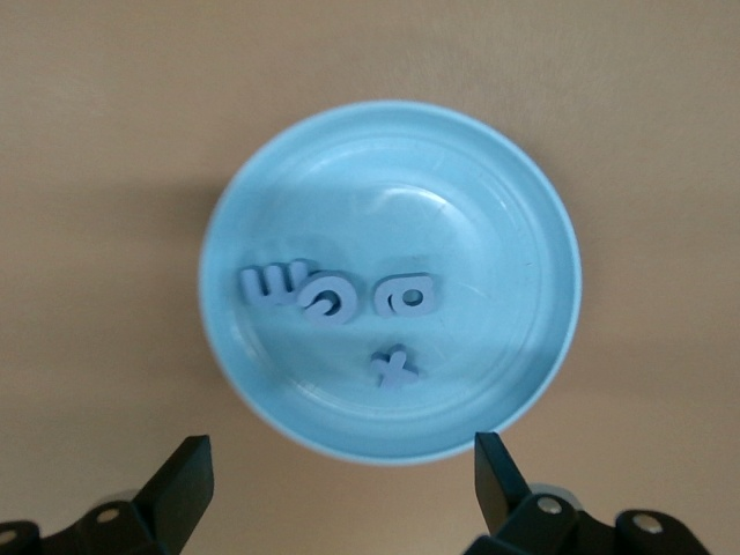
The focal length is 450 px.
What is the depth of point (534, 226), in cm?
23.3
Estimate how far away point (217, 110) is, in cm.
23.5
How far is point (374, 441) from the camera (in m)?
0.265
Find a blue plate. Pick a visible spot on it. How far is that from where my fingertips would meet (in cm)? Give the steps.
Where the fingertips would meet: pixel (343, 442), depth: about 16.4 cm
Blue plate: pixel (374, 191), depth: about 23.9 cm
Ahead = object depth - fingertip depth = 23.9 - 16.4 = 7.5 cm
Right of the fingertips: about 1.2 cm
Down from the fingertips: about -10.7 cm
Total distance = sqrt(ahead^2 + right^2 + down^2) = sqrt(7.5^2 + 1.2^2 + (-10.7)^2) = 13.1 cm
